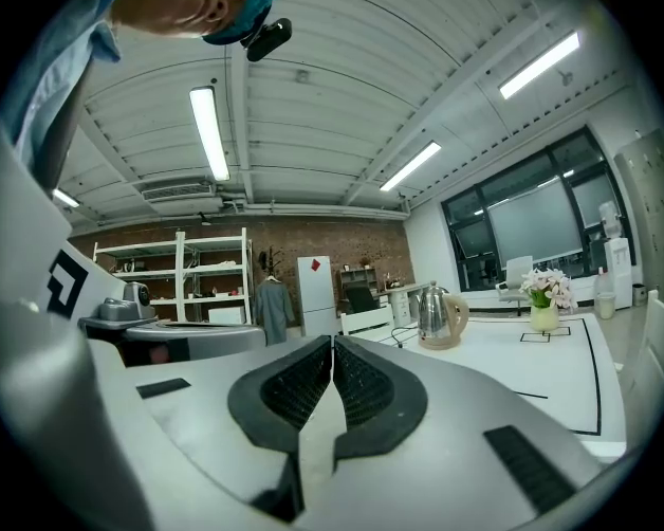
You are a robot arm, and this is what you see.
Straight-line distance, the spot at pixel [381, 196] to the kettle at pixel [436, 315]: 3.52 metres.
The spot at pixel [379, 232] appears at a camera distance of 3.78 metres.
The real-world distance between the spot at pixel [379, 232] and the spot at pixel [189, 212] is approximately 4.03 metres.
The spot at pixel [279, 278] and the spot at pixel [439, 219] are 3.65 metres apart.
